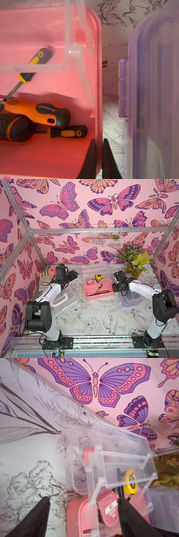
* **point-to-point distance the surface at x=119, y=124–the surface at x=114, y=15:** 162 mm.
* **the surface at x=114, y=15 depth from viewpoint:** 155 mm.
* **camera depth of the surface at x=103, y=101:** 160 mm.
* **the surface at x=47, y=117 camera depth:** 147 mm.
* **the surface at x=109, y=170 camera range:** 61 mm.
* **camera range to the surface at x=105, y=127:** 161 mm.
